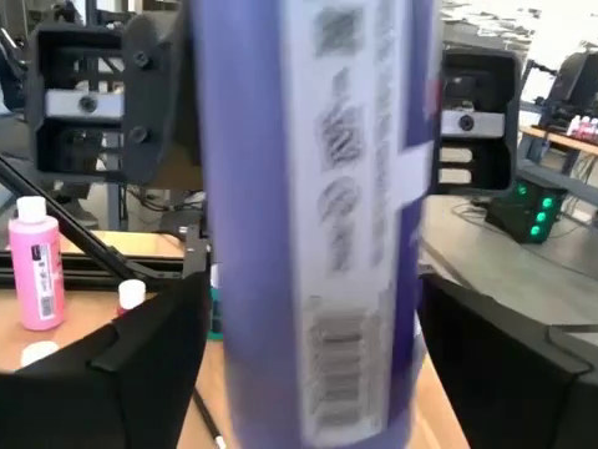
Suppose the picture were reflected as in a mirror. Where would the gripper sit relative to the white cap at (31, 207), left or right? -> Left.
Sorting items by how far they are from the camera, farthest first, does the lilac bottle at (317, 69) come after the white cap at (31, 207)? -> Yes.
Is it wrong to say the white cap at (31, 207) isn't to the right of the lilac bottle at (317, 69)? -> No.
